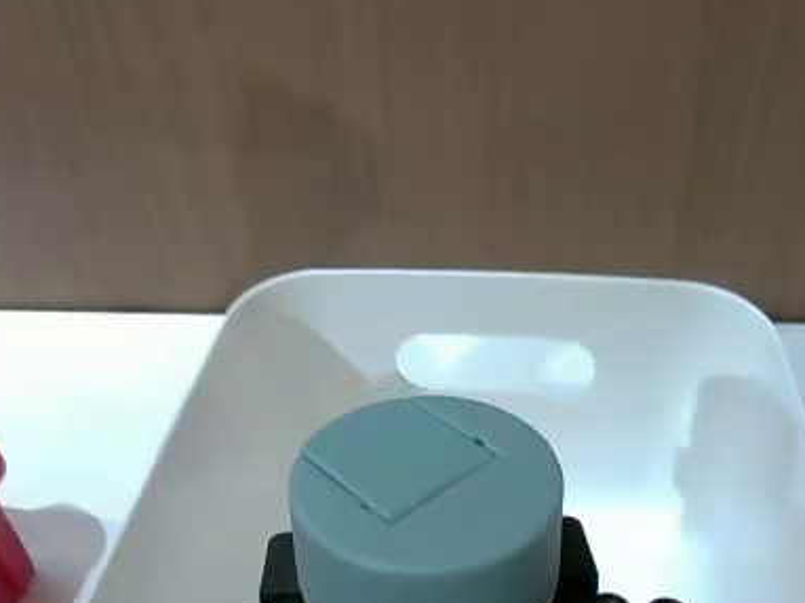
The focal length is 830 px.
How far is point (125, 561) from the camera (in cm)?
23.5
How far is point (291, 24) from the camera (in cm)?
38.2
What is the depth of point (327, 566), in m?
0.126
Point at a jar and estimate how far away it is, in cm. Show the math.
Location: (422, 496)
Edges: (297, 576), (560, 554)
Size in the image = sqrt((560 - 297)**2 + (576 - 554)**2) = 264 px
True size ~ 4.3 cm
Depth = focal length * true size / size in the image = 830 * 4.3 / 264 = 13.5 cm
